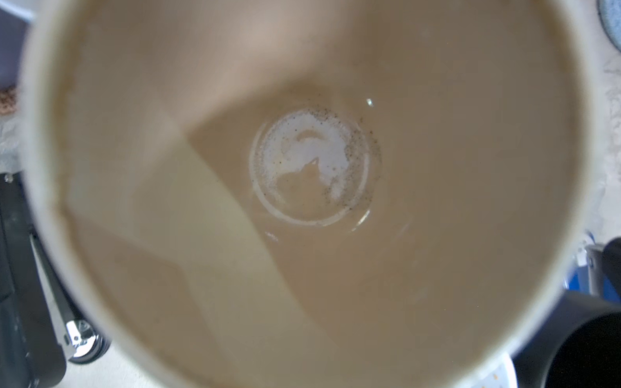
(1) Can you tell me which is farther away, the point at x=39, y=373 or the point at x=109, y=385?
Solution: point at x=109, y=385
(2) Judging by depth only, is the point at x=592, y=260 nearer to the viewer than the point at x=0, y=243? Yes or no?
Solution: no
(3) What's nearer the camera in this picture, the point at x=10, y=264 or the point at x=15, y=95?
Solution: point at x=10, y=264
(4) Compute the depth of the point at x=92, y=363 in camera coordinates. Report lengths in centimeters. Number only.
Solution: 22.2
